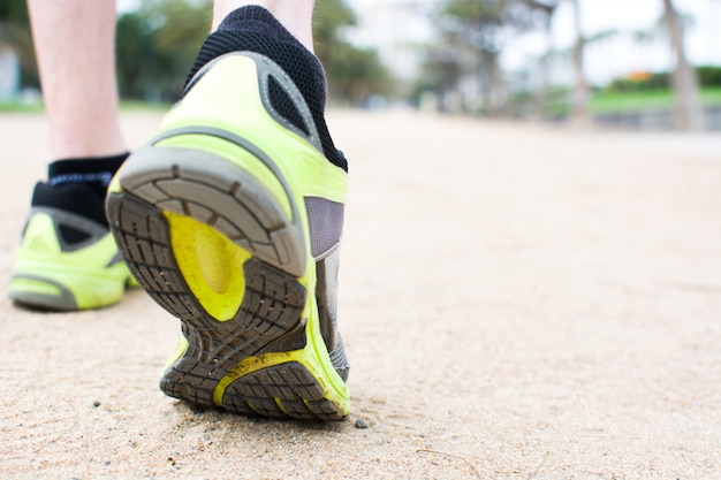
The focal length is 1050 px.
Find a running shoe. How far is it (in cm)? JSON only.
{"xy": [242, 228], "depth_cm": 46.0}
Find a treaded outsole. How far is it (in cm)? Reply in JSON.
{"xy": [259, 299], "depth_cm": 48.4}
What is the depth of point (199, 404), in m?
0.566
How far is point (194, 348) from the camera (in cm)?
52.8
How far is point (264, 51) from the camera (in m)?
0.519
